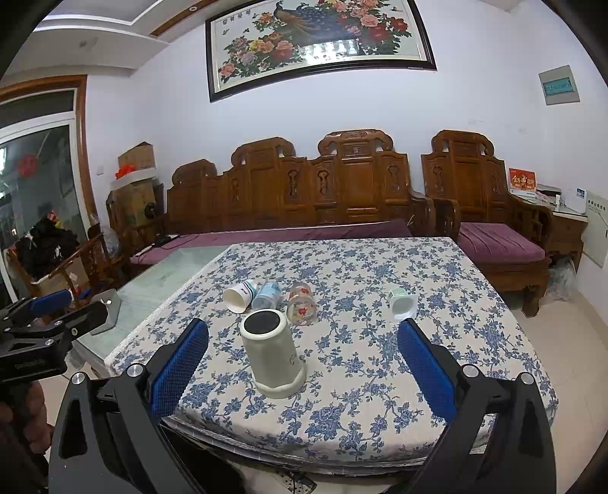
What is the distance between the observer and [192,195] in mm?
1885

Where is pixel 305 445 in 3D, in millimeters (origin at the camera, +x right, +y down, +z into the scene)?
(4, 272, 257)

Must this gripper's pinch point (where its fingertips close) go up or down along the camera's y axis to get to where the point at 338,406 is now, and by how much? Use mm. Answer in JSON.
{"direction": "down", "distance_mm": 194}

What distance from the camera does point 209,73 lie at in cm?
145.4

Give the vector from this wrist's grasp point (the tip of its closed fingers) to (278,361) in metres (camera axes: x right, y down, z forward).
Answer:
(-0.035, 0.113, 0.179)

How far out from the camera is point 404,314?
46.1 centimetres

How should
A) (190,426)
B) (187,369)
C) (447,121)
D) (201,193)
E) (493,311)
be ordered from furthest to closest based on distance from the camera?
(201,193)
(447,121)
(493,311)
(190,426)
(187,369)

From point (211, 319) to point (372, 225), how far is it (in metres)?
1.17

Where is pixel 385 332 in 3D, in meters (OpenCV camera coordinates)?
(0.170, 0.155, 0.442)

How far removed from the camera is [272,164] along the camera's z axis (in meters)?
1.64

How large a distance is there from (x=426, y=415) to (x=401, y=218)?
1.39 meters

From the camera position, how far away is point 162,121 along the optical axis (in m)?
1.75

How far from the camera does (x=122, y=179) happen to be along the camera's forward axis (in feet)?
5.37

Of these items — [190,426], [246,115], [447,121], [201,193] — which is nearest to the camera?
[190,426]

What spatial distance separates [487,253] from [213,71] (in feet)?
7.72

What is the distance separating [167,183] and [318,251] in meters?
1.94

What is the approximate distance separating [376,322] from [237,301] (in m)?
0.34

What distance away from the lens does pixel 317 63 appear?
4.211 feet

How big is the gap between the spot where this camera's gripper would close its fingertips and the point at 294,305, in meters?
0.45

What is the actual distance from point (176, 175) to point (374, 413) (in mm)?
2304

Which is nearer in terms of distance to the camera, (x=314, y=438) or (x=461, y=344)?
(x=314, y=438)

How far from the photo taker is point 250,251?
969 mm

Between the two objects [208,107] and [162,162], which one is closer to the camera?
[208,107]

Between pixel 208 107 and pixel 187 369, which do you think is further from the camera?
pixel 208 107

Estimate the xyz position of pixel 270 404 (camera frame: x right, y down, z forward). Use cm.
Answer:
(-5.1, 23.8, 31.9)

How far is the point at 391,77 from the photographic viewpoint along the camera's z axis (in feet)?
3.96

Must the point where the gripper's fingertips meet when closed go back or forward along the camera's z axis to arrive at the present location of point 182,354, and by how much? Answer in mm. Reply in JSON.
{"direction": "back", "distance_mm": 43}
